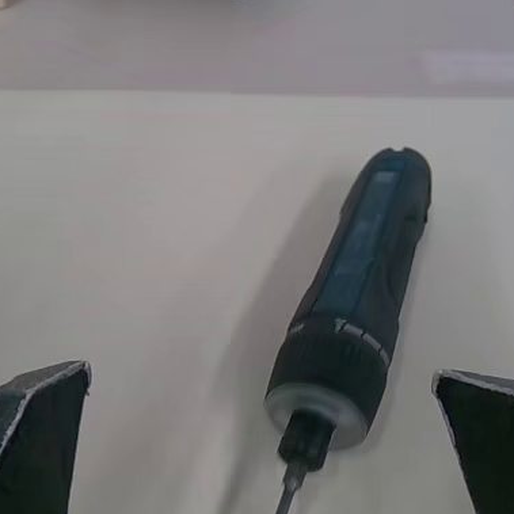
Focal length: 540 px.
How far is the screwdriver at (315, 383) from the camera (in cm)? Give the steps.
True size ≈ 3.6 cm
Edges: (272, 367), (378, 406)
Size in the image = √((378 - 272)² + (406 - 367)²) = 113 px
Depth = focal length · true size / size in the image = 540 · 3.6 / 113 = 17.2 cm
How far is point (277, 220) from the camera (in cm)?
27.7
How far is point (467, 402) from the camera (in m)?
0.091
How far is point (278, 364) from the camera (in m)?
0.179
